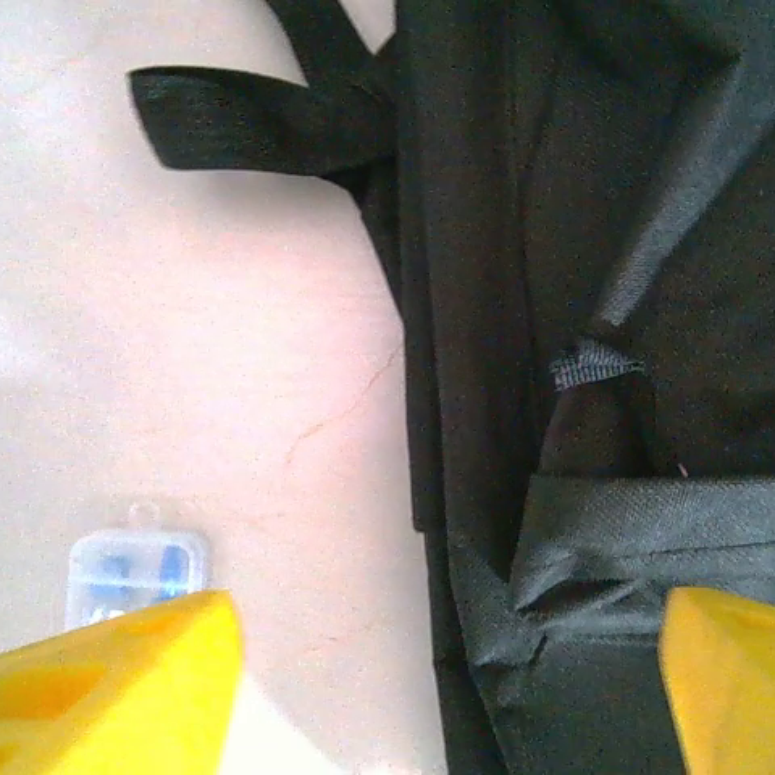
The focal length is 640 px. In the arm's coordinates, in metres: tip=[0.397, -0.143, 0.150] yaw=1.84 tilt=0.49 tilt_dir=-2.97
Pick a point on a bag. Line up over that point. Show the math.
Bag: at (659, 222)
Spot straight below the gripper: (433, 519)
Gap right in the image ≈ 0.051 m
Gap up in the image ≈ 0.073 m
Image right, in the arm's axes = (cos(yaw), sin(yaw)) = (cos(1.84), sin(1.84)) = (-0.266, 0.964)
Image up, in the arm's axes = (-sin(yaw), cos(yaw)) = (-0.964, -0.266)
Move = gap right × image right + gap up × image up = 0.051 × (-0.266, 0.964) + 0.073 × (-0.964, -0.266) = (-0.084, 0.030) m
Goal = tip + move = (0.397, -0.143) + (-0.084, 0.030) = (0.313, -0.113) m
Distance to move = √((-0.084)² + 0.030²) = 0.089 m
Lined up before the move (within 0.02 m)? 0.089 ≥ 0.02, so no
